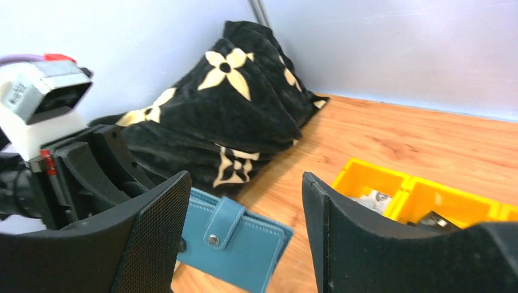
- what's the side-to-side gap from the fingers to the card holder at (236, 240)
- It comes to 1.0 cm left.
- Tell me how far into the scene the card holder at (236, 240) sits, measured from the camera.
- I'd say 21.3 cm.
